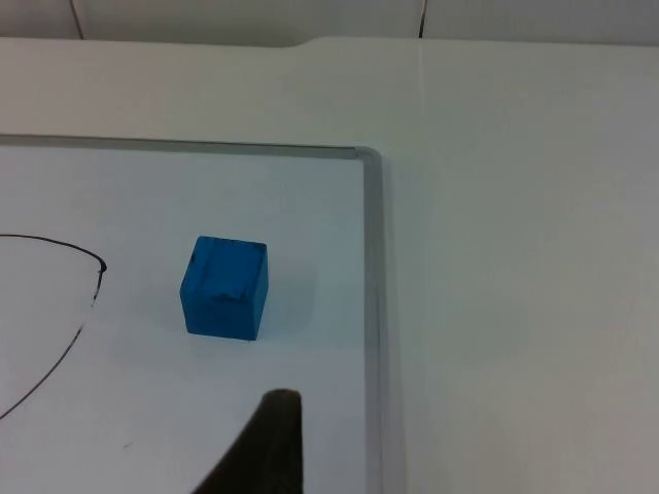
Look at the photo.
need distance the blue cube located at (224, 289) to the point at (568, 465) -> Around 24 centimetres.
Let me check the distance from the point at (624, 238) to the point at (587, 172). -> It's about 8 centimetres.
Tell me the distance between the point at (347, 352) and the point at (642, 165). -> Estimated: 35 centimetres.
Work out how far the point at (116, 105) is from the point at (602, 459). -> About 53 centimetres apart.
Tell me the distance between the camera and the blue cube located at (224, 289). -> 41 centimetres from the camera.
